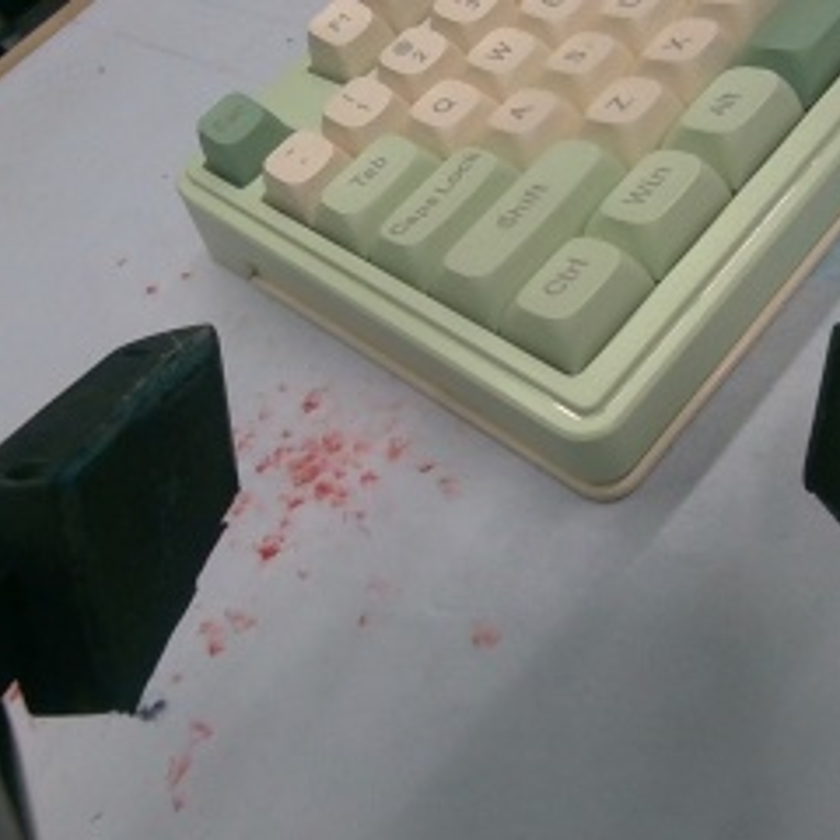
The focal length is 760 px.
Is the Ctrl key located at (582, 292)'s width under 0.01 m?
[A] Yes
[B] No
[B]
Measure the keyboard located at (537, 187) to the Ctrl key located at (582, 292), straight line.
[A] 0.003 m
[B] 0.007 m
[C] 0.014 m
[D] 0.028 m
[D]
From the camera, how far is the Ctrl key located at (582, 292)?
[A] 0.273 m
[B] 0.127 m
[B]
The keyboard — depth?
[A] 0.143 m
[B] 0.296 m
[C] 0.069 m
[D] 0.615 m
[A]
